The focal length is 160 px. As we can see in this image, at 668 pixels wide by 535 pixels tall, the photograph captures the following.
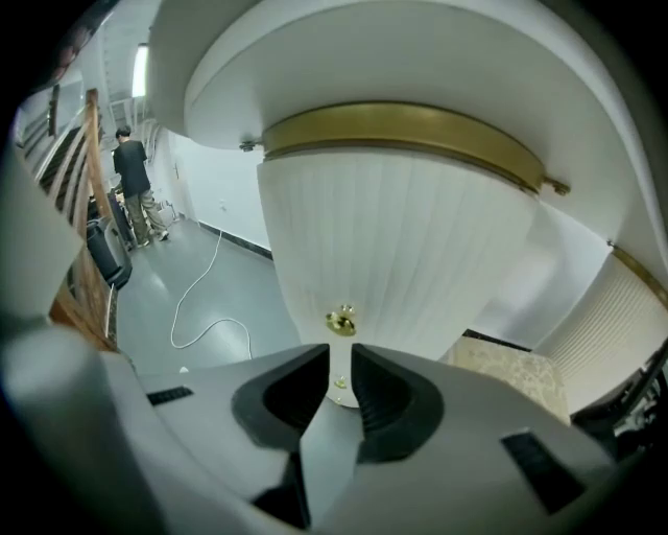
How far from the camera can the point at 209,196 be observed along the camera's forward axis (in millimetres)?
1324

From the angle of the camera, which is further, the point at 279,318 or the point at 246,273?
the point at 246,273

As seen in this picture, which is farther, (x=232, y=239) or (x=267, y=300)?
(x=232, y=239)

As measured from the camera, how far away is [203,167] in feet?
3.732

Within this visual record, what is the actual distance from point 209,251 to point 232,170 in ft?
2.531

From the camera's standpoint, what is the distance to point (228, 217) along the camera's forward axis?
1330 mm

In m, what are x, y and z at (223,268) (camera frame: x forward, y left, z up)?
(1.084, 0.896, -0.026)

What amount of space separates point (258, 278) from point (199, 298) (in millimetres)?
424

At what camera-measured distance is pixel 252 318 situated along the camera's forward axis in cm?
77.8

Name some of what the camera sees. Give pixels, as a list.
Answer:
- brass band (407, 125)

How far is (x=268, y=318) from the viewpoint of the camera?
0.792 m

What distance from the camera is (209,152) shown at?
0.999 m

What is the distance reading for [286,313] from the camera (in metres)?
0.827

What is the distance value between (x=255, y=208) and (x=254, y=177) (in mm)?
242

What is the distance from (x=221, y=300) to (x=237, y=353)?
15.41 inches

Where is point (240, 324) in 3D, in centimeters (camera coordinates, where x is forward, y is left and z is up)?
(73.6, 52.0, -32.0)

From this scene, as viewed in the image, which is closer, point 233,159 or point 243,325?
point 243,325

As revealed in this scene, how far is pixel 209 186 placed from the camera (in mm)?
1239
